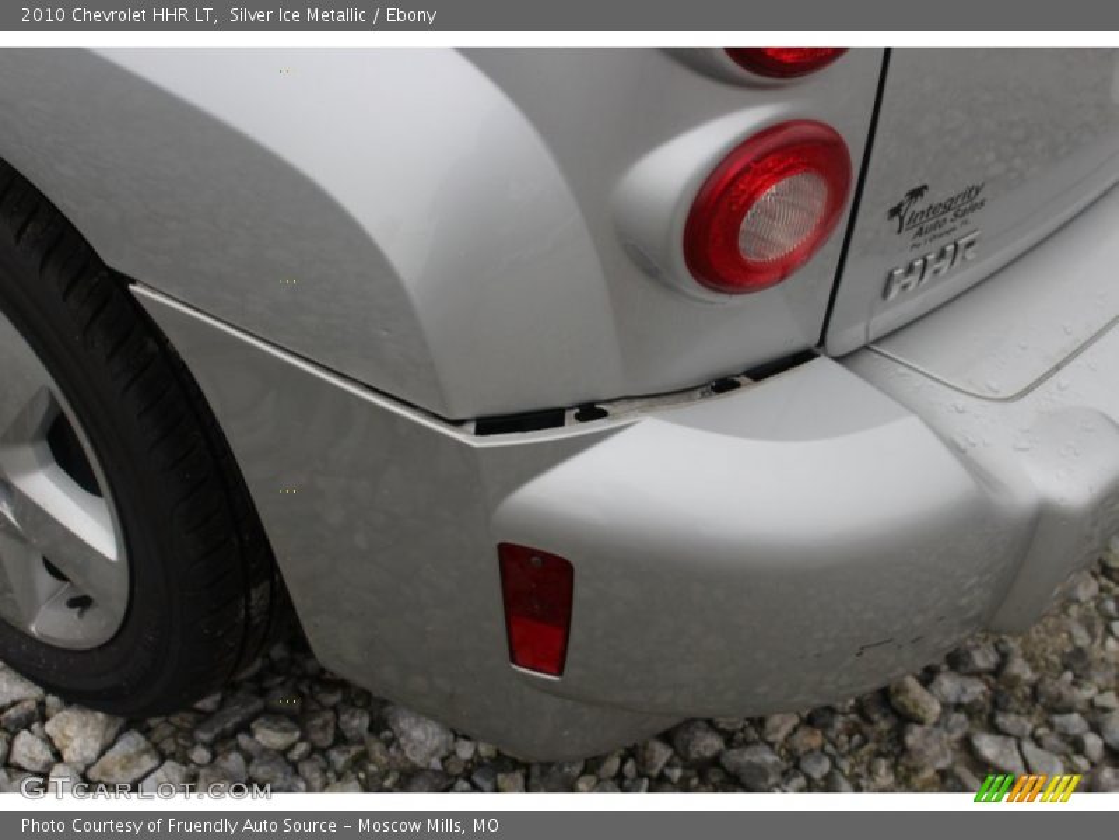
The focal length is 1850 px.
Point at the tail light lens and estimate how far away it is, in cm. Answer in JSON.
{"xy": [767, 207], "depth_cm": 135.0}
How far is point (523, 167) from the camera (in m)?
1.292
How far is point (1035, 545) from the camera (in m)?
1.497
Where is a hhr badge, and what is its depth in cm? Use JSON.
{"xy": [930, 266], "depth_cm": 153.2}
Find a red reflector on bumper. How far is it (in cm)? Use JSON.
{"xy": [536, 606], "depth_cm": 147.3}
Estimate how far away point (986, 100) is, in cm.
144.7
